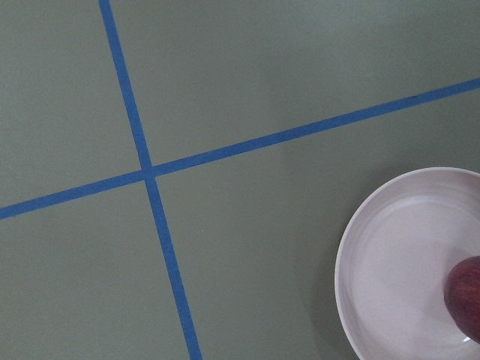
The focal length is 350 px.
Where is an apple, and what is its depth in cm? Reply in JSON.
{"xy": [462, 285], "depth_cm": 30.2}
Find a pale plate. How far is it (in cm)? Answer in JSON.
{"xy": [415, 226], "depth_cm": 32.4}
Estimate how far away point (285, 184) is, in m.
0.329
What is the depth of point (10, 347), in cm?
30.2
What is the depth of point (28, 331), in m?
0.304
